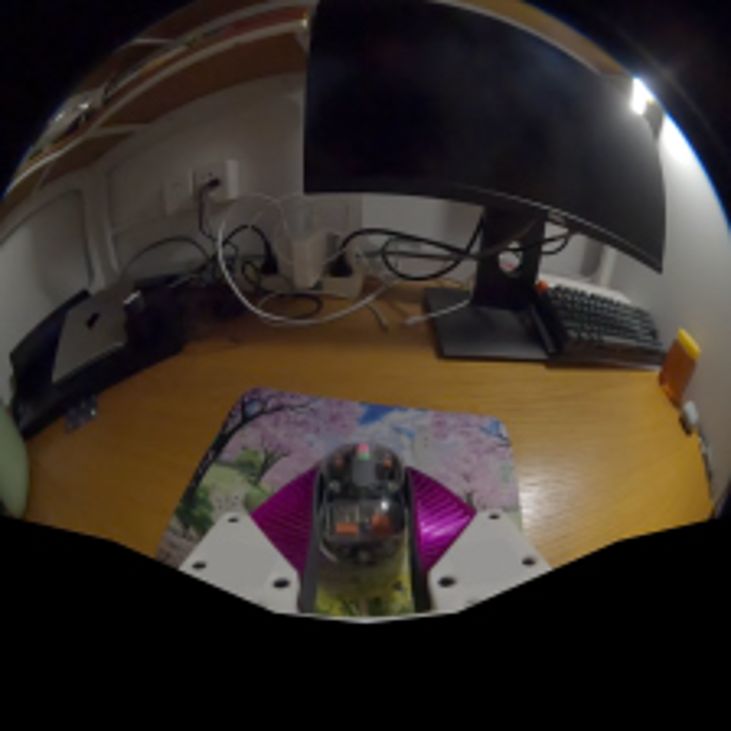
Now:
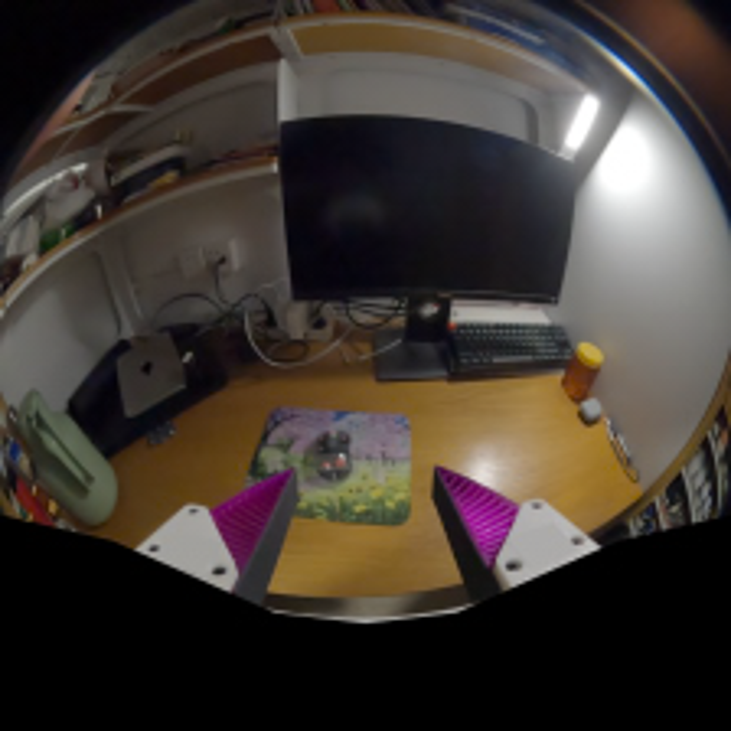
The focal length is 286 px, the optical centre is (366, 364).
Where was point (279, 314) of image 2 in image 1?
[281, 249]
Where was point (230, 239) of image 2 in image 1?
[229, 159]
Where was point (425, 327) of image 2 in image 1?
[505, 284]
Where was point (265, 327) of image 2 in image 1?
[261, 274]
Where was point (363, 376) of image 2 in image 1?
[415, 348]
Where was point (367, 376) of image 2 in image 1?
[421, 348]
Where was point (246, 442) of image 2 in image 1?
[186, 447]
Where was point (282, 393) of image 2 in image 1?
[268, 365]
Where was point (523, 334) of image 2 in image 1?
[620, 313]
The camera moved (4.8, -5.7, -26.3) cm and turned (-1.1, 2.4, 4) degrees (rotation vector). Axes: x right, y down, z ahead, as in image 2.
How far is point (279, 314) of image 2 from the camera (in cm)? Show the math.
Match in image 1: (281, 249)
Lens distortion: too large to triangulate
Depth ≈ 66.7 cm
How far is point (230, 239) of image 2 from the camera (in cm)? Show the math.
Match in image 1: (229, 159)
Lens distortion: too large to triangulate
Depth ≈ 63.5 cm
